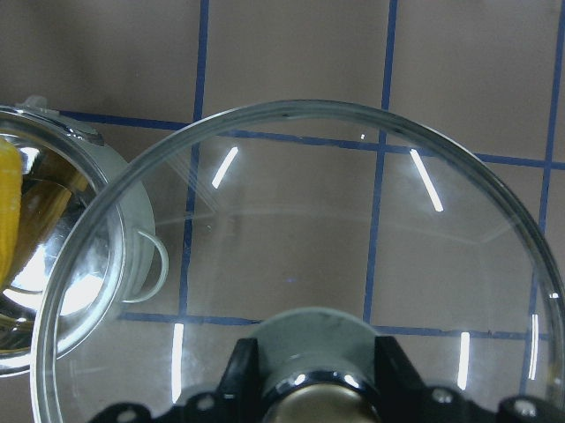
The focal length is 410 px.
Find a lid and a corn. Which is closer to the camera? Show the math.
Lid: pixel (344, 207), depth ≈ 53.8 cm
Corn: pixel (11, 162), depth ≈ 34.4 cm
Comparison: 34.4 < 53.8
Answer: corn
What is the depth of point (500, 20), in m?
0.56
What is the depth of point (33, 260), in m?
0.47
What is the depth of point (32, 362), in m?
0.18
